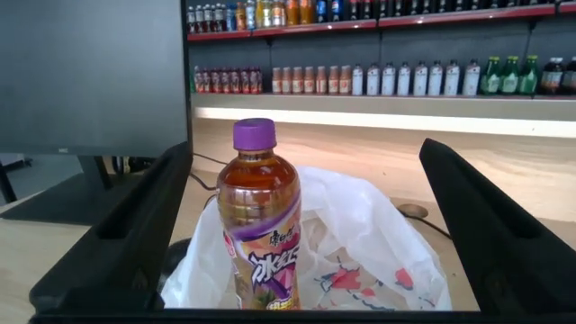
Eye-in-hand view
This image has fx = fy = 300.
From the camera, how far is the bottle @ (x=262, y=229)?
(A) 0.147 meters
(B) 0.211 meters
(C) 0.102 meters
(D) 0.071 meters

(B) 0.211 meters

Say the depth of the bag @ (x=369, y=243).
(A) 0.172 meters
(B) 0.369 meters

(B) 0.369 meters

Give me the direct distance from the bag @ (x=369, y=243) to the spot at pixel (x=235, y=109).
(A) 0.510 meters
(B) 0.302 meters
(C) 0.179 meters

(B) 0.302 meters

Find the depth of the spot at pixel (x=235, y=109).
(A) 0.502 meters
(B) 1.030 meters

(A) 0.502 meters

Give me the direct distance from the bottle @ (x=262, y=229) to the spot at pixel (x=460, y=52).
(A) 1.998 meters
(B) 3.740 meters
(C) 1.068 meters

(A) 1.998 meters

